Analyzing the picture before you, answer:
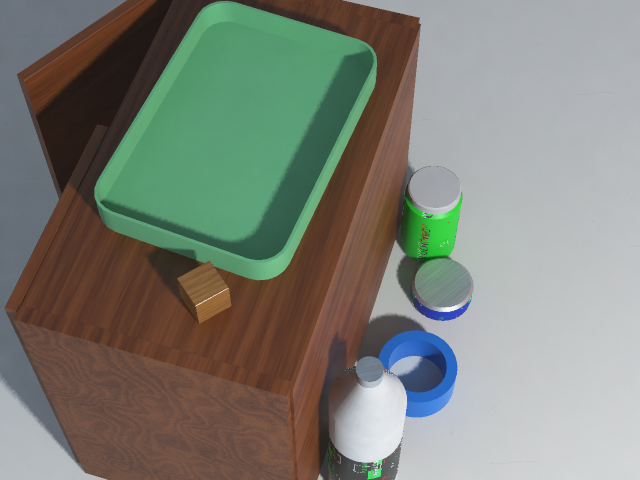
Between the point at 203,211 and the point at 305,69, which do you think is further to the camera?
the point at 305,69

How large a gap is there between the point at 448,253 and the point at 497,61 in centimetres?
37.6

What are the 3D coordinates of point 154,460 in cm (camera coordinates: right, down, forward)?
(-19.5, 26.0, 143.1)

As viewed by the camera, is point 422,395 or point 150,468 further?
point 422,395

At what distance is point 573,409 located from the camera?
1.60 metres

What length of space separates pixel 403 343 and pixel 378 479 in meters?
0.21

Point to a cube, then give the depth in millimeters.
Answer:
(204, 292), 1174 millimeters

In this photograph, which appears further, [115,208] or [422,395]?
[422,395]

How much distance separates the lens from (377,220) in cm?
147.3

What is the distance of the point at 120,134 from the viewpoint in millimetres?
1320

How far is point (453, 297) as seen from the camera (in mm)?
1649

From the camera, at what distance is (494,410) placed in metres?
1.60

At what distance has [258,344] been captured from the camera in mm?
1185

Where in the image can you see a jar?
(431, 213)

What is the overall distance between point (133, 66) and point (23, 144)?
0.41 m

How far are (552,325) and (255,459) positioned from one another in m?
0.53

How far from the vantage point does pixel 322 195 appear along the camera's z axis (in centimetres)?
127.7

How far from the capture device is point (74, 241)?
124.9 centimetres

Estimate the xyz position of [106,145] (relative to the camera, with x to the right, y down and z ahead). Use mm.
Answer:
(-231, -102, 1313)
